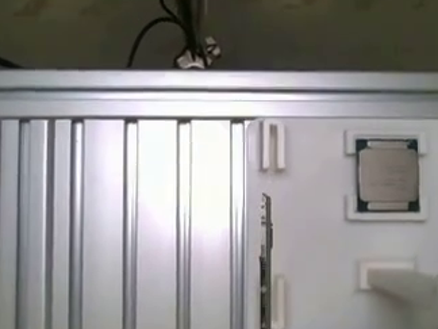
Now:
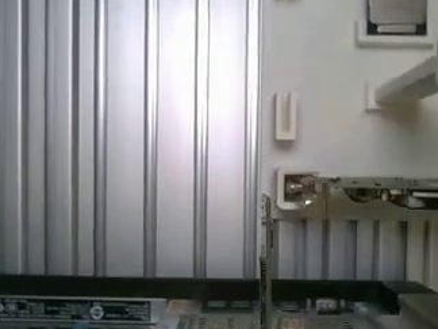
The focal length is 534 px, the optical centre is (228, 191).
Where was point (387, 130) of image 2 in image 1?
[380, 313]
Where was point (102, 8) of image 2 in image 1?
[77, 182]
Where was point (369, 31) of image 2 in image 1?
[359, 209]
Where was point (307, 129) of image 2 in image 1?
[297, 311]
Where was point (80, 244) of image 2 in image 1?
out of view
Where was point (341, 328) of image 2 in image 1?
out of view
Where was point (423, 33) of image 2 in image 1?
[416, 209]
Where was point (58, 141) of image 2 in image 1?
[30, 324]
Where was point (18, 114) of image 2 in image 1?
out of view
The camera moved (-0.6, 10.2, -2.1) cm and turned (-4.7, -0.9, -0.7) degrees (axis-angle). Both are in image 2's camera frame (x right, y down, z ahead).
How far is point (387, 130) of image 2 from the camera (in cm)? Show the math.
In image 1: (380, 313)
Lens distortion: small
Corrected for the turn = (380, 313) rotated by (4.7, 0.9, 0.7) degrees = (385, 270)
Parallax in y = 270 - 130 = 140 px
Pixels from centre = 270 - 191 = 79 px
Depth = (focal length * move down - pixels from centre * move ahead) / parallax = (534 * 10.2 - 79 * (-2.1)) / 140 = (5446.8 - (-165.9)) / 140 = 5612.7 / 140 = 40.1 cm
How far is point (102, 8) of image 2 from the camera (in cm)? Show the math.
In image 1: (77, 182)
Lens distortion: small
Corrected for the turn = (77, 182) rotated by (4.7, 0.9, 0.7) degrees = (86, 136)
Parallax in y = 136 - 8 = 128 px
Pixels from centre = 136 - 191 = -55 px
Depth = (focal length * move down - pixels from centre * move ahead) / parallax = (534 * 10.2 - (-55) * (-2.1)) / 128 = (5446.8 - 115.5) / 128 = 5331.3 / 128 = 41.7 cm
